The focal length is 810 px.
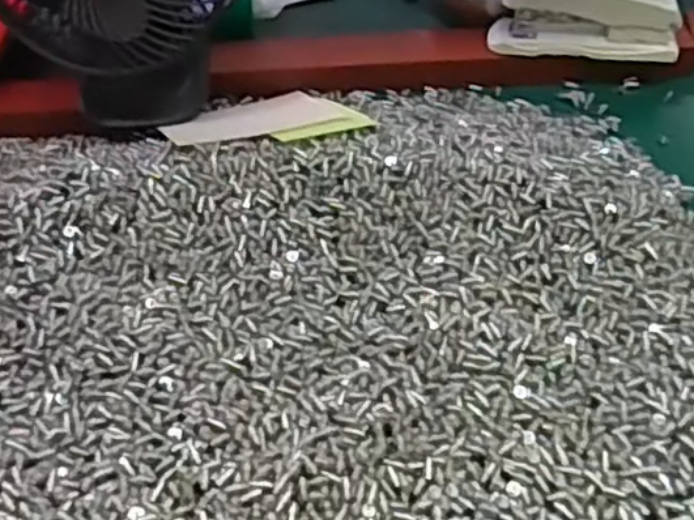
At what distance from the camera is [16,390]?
0.405 meters

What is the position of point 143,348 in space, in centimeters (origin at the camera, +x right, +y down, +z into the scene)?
(-10.2, 4.4, 40.0)

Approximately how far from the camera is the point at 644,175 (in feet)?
1.642

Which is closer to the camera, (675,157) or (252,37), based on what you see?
(675,157)

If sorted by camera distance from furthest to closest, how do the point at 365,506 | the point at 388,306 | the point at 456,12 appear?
the point at 456,12
the point at 388,306
the point at 365,506

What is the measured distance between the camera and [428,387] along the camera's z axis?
0.391m

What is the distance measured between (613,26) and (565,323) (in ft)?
0.794

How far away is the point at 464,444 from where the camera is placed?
1.226 ft

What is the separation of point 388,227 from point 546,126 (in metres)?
0.150

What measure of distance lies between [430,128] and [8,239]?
260mm

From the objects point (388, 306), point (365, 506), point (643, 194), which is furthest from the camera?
point (643, 194)

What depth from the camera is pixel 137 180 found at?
449 millimetres

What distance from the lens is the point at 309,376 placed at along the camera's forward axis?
400mm

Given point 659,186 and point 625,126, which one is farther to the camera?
point 625,126

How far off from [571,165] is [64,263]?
29.7 centimetres

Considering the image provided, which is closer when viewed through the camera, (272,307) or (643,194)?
(272,307)

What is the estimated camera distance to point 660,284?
1.417 feet

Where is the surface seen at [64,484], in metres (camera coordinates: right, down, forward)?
(-0.125, 0.099, 0.357)

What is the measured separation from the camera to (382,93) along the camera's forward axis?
1.899ft

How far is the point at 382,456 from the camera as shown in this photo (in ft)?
1.197

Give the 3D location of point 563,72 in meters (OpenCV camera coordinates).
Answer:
(0.156, -0.135, 0.580)

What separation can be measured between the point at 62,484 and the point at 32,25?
0.275 m

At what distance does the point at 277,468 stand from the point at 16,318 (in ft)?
0.557
